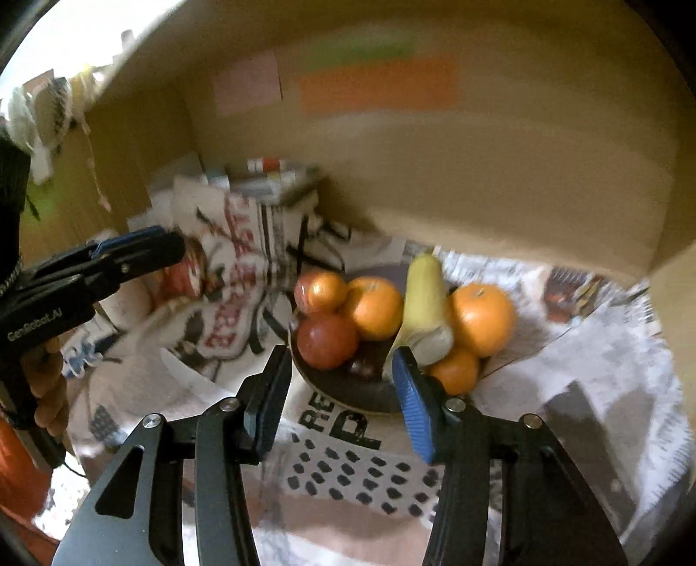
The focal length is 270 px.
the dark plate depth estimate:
0.201 metres
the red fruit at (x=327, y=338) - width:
0.050 metres
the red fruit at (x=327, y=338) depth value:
0.204 metres
